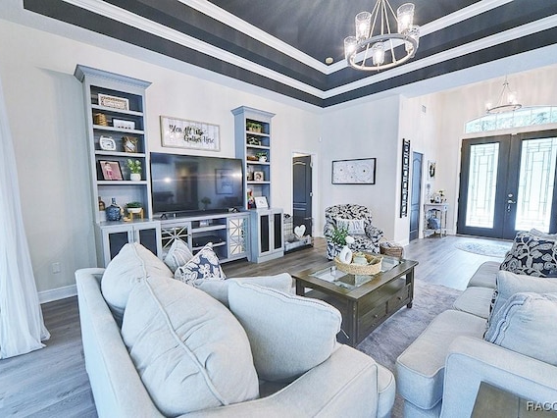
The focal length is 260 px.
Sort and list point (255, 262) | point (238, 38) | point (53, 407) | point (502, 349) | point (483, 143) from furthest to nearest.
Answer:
point (483, 143), point (255, 262), point (238, 38), point (53, 407), point (502, 349)

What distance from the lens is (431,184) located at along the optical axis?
6.62 metres

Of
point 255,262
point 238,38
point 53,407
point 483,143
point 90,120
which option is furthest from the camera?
point 483,143

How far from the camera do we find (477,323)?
155 cm

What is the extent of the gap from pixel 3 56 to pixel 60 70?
433 millimetres

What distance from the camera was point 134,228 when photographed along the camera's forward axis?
10.0 ft

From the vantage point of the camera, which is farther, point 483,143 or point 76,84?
point 483,143

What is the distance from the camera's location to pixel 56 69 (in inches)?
115

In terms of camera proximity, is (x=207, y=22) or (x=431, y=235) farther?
(x=431, y=235)

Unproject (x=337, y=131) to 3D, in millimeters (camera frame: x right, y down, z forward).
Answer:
(1364, -1757, 5863)

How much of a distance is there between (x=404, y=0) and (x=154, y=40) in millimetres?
3050

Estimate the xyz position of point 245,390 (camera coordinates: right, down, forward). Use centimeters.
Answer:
(-9, 51, 73)

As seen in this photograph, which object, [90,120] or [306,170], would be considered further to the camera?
[306,170]

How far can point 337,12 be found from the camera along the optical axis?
128 inches

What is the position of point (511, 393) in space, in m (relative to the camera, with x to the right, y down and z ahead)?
(0.79, 0.63, 0.86)

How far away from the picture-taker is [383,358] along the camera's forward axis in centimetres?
196

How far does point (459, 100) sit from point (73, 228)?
8.00 metres

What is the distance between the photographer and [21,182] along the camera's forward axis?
2804mm

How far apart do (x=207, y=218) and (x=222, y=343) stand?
10.7 ft

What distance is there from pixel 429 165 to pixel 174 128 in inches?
228

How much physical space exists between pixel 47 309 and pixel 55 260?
0.54 meters

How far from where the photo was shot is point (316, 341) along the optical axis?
90 cm

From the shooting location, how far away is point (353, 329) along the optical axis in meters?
2.00
